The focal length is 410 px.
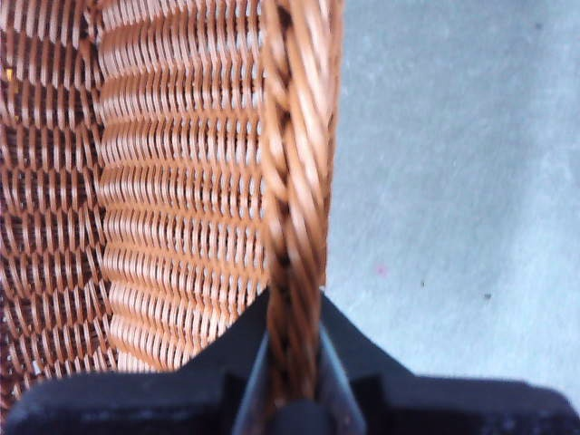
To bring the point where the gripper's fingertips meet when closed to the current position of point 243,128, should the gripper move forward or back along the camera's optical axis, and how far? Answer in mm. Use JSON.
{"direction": "forward", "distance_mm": 46}

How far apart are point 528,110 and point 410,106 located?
0.331ft

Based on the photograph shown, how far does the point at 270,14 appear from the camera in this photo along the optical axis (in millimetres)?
90

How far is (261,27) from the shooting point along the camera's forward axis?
0.170m

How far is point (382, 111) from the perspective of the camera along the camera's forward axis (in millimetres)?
390

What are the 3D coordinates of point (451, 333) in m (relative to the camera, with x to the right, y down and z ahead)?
(0.134, 0.102, 0.355)

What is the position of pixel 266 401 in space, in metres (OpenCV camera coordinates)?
(-0.006, 0.038, 0.084)

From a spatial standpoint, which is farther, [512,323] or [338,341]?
[512,323]

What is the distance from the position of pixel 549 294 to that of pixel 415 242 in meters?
0.114

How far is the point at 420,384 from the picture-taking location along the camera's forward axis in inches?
2.26

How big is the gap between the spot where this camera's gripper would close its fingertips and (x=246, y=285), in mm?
53

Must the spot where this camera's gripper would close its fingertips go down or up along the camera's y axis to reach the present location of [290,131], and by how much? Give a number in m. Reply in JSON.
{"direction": "up", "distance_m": 0.045}

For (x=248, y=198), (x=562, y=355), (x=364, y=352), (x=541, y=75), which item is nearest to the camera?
(x=364, y=352)

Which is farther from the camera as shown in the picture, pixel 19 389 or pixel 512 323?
pixel 512 323

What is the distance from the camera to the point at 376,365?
8.3 cm

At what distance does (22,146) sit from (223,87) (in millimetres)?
125

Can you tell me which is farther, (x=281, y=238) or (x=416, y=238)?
(x=416, y=238)

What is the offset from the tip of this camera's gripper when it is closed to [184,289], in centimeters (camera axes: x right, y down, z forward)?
(-5.7, 1.1, 7.4)

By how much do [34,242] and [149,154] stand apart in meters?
0.084

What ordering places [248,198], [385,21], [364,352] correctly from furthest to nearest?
[385,21]
[248,198]
[364,352]

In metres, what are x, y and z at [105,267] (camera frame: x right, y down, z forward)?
(-0.116, 0.031, 0.248)

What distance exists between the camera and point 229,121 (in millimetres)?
184

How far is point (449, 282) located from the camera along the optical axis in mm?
360

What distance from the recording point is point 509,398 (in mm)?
56

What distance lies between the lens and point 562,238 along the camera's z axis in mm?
344

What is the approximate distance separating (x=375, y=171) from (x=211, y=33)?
9.13 inches

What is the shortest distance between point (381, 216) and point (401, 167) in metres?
0.049
